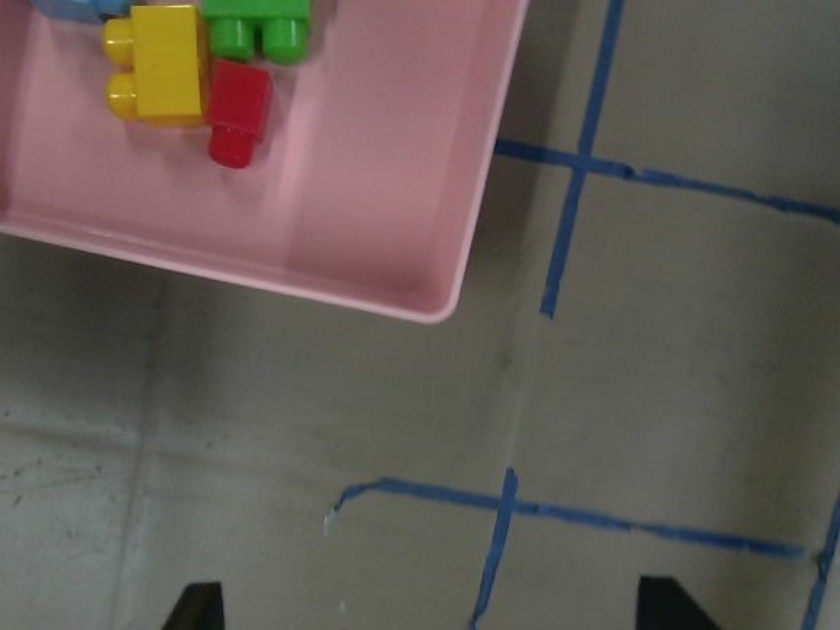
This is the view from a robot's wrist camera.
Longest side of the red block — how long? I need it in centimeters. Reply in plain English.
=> Looks like 5.9 centimetres.
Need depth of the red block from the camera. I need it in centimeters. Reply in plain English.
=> Approximately 40.1 centimetres.
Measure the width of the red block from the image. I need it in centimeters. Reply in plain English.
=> About 3.3 centimetres, judging by the image.
